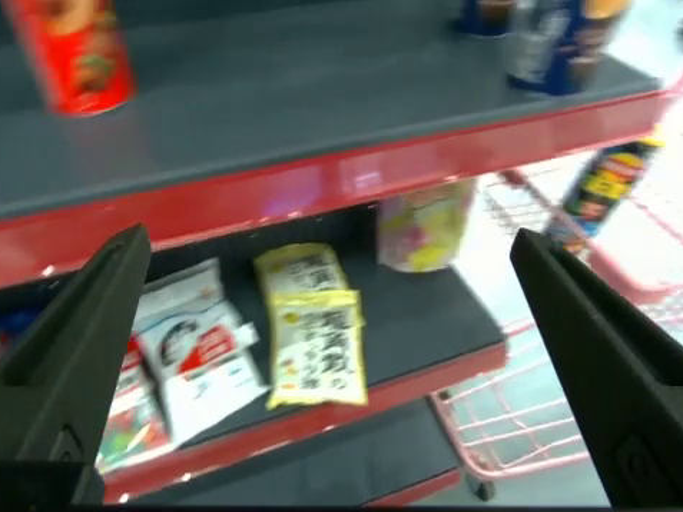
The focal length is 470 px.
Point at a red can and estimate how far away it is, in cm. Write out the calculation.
Pixel: (65, 26)
Edges: (33, 62), (117, 33)
Apparent span = sqrt((117 - 33)^2 + (62 - 33)^2) = 89 px
Physical span: about 6.9 cm
Depth = focal length * physical span / apparent span = 470 * 6.9 / 89 = 36.4 cm
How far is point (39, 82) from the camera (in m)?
0.430
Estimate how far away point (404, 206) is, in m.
0.748
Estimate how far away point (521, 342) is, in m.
1.300
